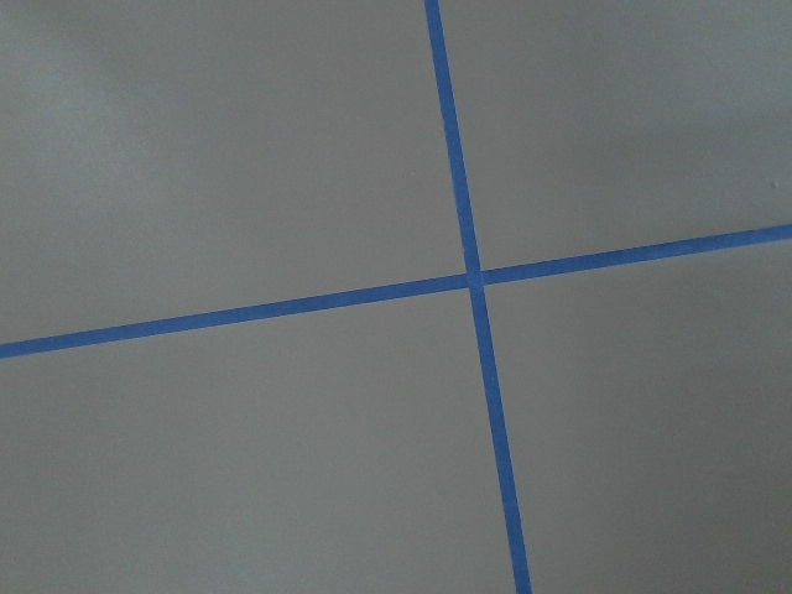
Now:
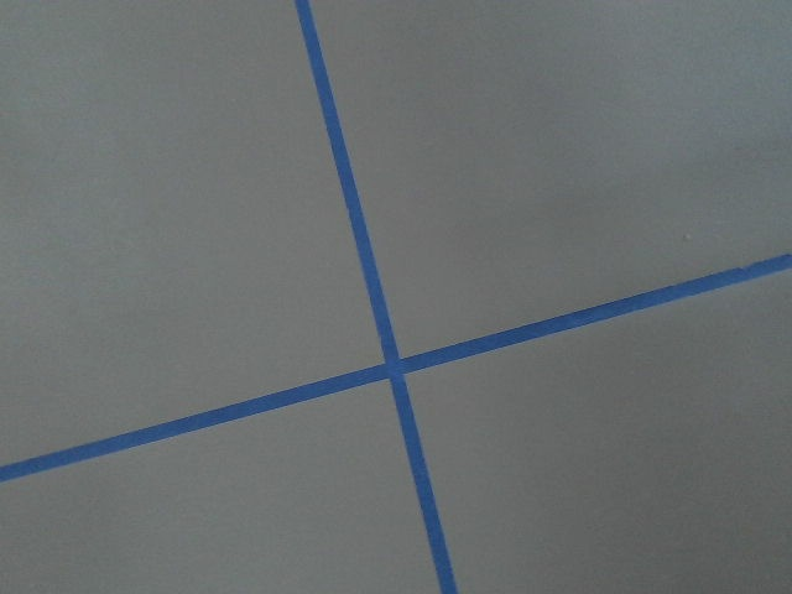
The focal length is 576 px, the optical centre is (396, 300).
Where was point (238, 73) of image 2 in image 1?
out of view
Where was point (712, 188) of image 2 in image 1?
out of view
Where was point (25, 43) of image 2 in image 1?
out of view
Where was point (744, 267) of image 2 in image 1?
out of view
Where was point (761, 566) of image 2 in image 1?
out of view
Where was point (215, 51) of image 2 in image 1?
out of view
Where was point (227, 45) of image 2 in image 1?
out of view
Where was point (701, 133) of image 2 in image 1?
out of view
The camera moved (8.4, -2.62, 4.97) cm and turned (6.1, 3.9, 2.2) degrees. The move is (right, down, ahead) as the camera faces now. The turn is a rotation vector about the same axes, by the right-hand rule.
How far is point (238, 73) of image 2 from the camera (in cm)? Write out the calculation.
Match in image 1: out of view, so can't triangulate
Estimated depth ≈ 36.9 cm
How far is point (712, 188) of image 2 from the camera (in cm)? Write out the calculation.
Match in image 1: out of view, so can't triangulate
Estimated depth ≈ 35.7 cm
